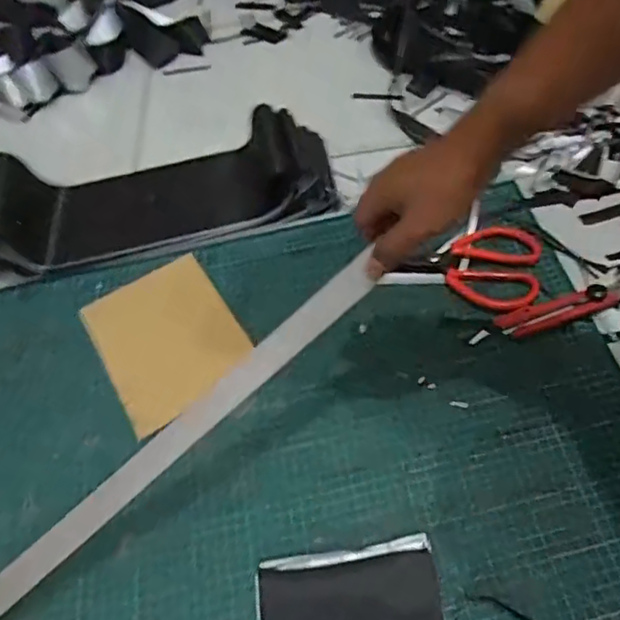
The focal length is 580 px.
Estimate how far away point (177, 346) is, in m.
0.64
